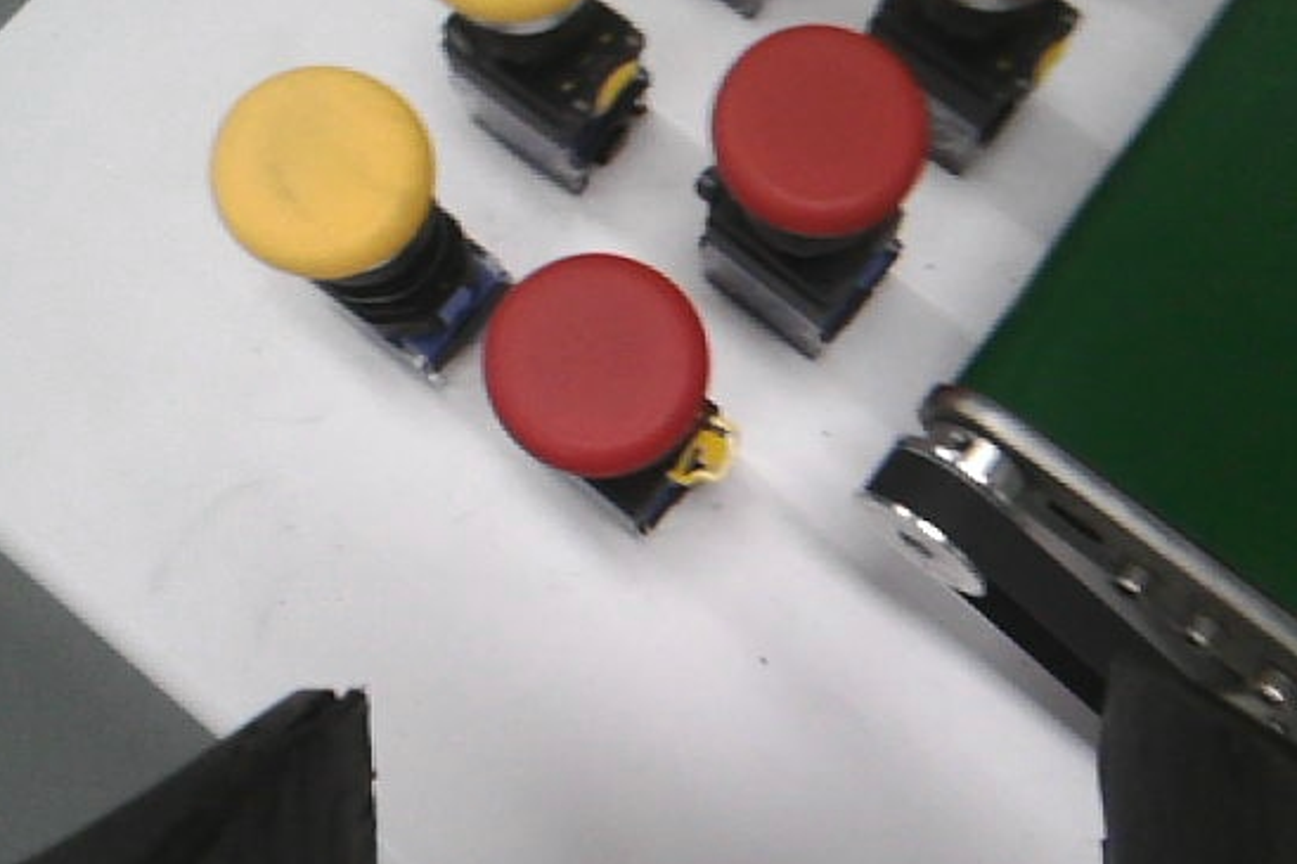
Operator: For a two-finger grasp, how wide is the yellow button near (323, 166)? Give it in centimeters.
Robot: About 3.7 cm
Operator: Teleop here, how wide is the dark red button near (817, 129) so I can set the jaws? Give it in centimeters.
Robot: About 3.7 cm
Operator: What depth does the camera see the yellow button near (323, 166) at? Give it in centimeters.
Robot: About 19.9 cm
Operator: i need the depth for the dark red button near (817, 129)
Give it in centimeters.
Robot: About 20.0 cm
